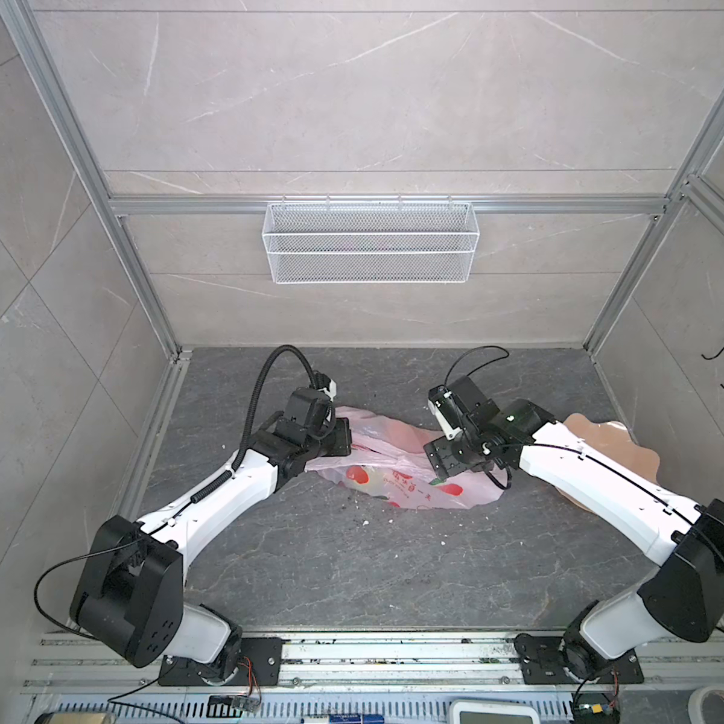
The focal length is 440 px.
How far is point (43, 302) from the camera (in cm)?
77.5
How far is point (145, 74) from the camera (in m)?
0.77
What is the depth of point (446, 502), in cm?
83.8
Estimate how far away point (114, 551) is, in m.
0.43
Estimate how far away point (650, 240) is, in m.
0.99
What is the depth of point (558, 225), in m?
1.00
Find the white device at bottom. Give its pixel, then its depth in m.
(461, 711), 0.667 m
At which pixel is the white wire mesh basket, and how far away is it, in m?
(400, 231), 0.938 m
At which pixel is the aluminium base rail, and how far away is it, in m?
(315, 665), 0.758 m
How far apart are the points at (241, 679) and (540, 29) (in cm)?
117.8
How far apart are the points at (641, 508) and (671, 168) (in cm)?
80.2
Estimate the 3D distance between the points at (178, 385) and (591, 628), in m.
1.04
